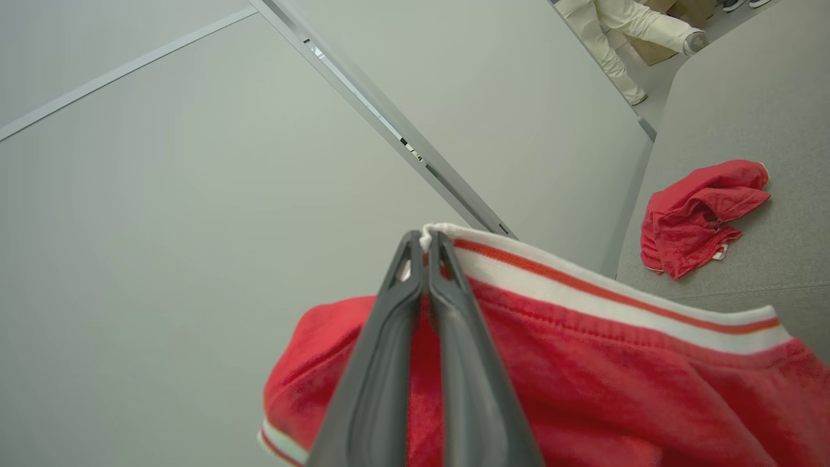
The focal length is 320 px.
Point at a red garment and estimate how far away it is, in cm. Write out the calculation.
Location: (718, 193)
Opposite edges: (683, 178), (724, 251)
Size in pixels = sqrt((724 - 683)**2 + (251 - 178)**2) = 84 px
True size ~ 12.9 cm
Depth = focal length * true size / size in pixels = 320 * 12.9 / 84 = 49.1 cm
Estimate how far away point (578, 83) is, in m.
1.095
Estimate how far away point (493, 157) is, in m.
0.849
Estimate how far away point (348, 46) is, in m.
0.677
